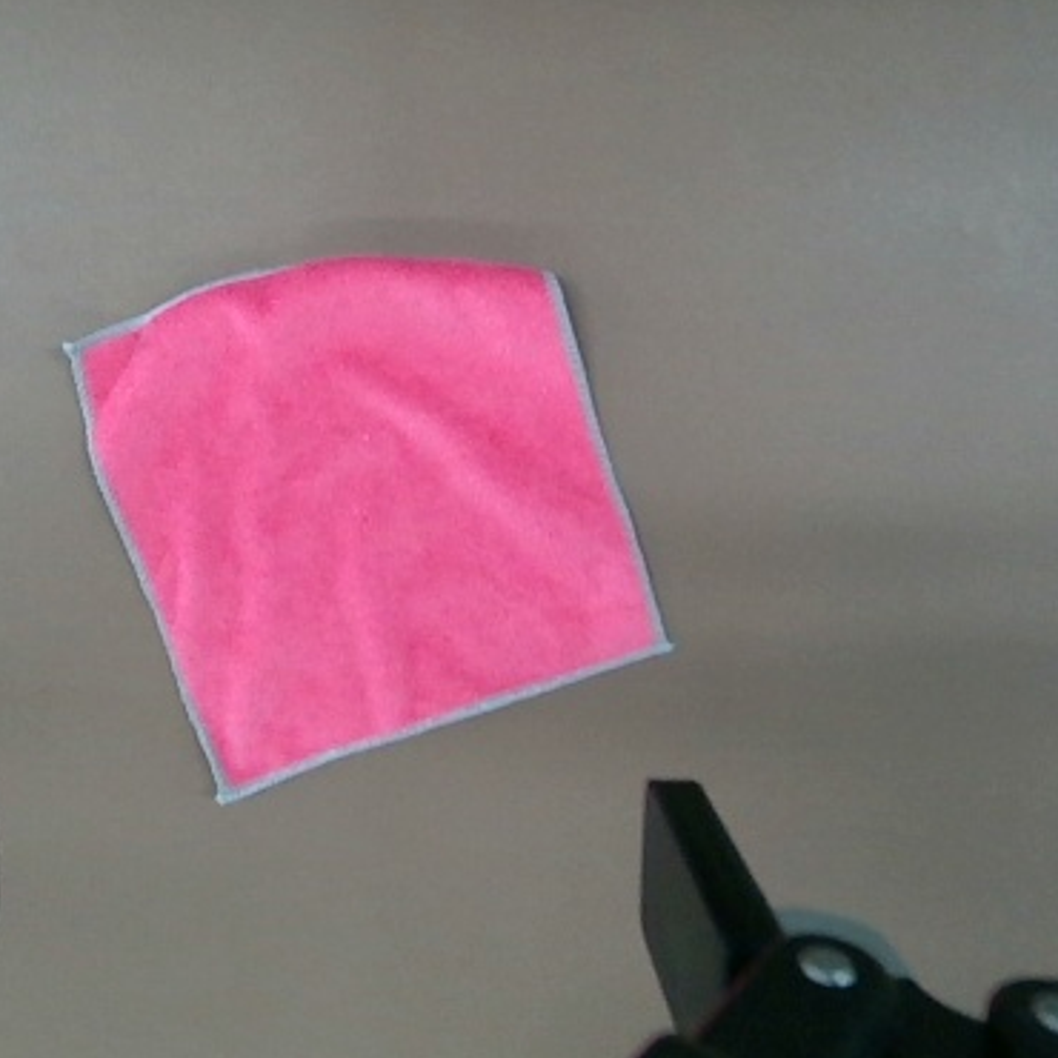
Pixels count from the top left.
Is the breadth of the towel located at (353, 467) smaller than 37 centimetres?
yes
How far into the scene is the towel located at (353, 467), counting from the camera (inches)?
It's roughly 20.8 inches from the lens.
